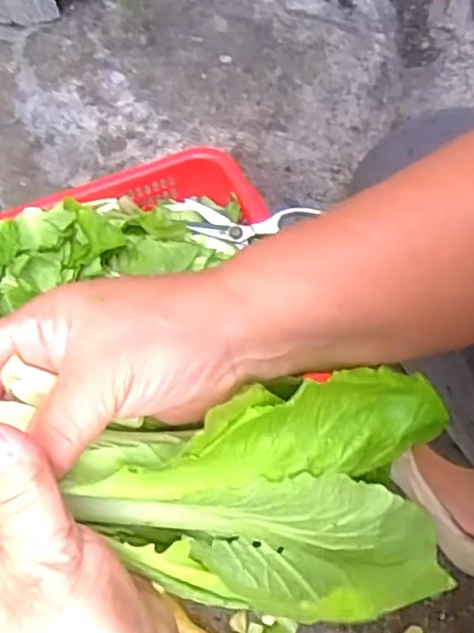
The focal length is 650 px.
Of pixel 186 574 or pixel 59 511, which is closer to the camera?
pixel 59 511

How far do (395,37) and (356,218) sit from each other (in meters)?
1.067

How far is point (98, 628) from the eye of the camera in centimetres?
19.6

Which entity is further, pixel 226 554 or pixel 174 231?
pixel 174 231

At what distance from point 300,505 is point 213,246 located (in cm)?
47.5

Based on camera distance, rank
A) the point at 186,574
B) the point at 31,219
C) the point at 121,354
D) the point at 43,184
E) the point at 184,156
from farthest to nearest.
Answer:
the point at 43,184 → the point at 184,156 → the point at 31,219 → the point at 186,574 → the point at 121,354

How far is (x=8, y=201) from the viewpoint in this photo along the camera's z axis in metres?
0.916

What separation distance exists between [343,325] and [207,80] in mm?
864

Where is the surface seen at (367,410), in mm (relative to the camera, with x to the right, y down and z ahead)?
(54, 39, 281)

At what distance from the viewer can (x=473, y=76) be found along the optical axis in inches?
41.56

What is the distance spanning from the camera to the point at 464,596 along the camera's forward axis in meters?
0.678

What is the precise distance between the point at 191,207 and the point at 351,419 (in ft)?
1.735

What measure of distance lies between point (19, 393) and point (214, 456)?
0.080 meters

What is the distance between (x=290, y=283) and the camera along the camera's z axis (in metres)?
0.251

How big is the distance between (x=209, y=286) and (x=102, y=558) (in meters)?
0.101

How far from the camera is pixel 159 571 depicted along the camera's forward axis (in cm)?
25.3

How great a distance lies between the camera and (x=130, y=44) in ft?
3.537

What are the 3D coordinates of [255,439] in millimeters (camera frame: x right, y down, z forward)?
(7, 48, 264)

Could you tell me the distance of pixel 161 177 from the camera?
793mm

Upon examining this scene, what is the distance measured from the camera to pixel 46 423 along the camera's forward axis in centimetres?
23.3

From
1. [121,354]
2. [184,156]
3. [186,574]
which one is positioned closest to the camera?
[121,354]

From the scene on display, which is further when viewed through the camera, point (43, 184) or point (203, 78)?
point (203, 78)

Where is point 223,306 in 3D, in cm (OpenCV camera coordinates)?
(-0.5, -0.4, 24.5)
